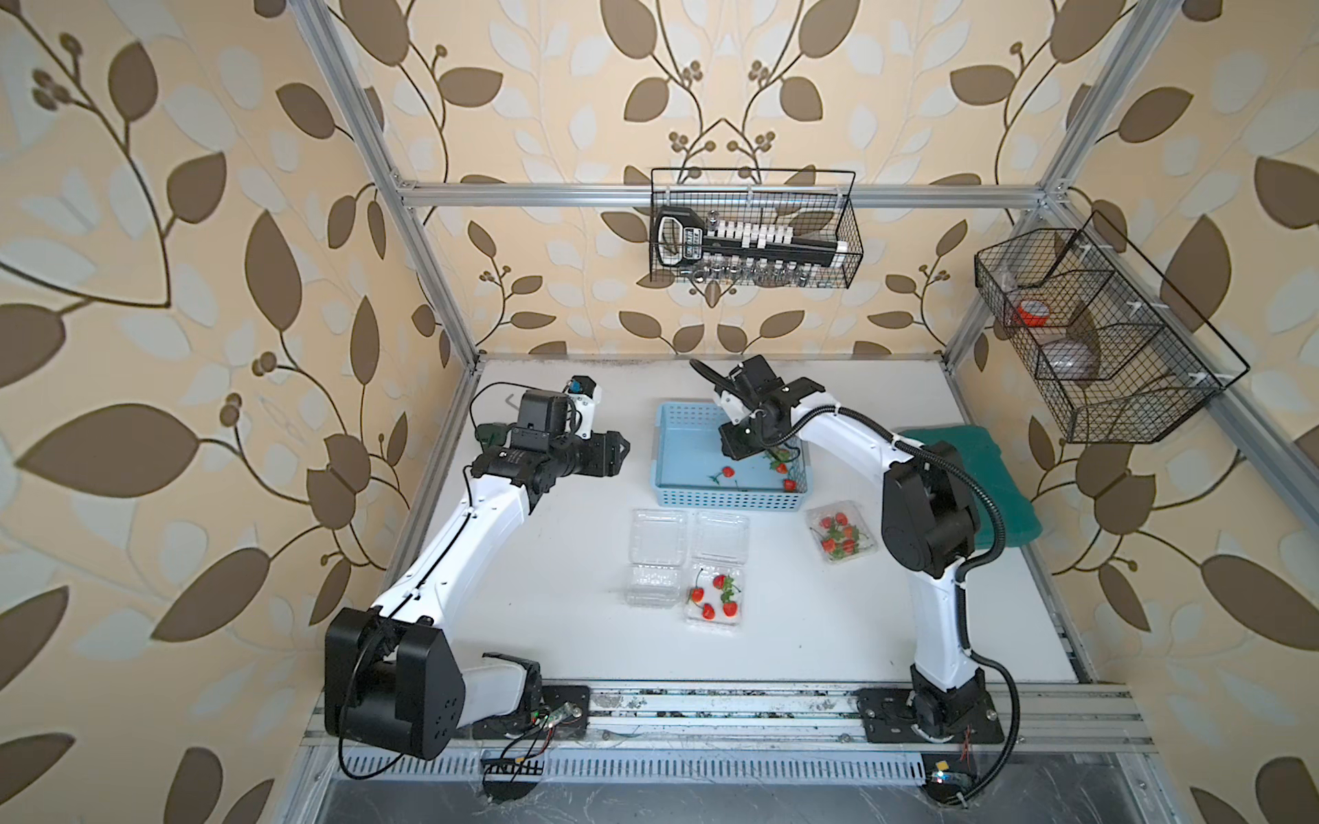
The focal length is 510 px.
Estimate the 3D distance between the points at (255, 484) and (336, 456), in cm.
14.6
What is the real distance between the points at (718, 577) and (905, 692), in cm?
32.7
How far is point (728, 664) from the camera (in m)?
0.837
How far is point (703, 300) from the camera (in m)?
1.153
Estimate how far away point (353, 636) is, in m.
0.409
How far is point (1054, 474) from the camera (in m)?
0.944
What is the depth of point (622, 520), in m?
0.950
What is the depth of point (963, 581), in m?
0.578
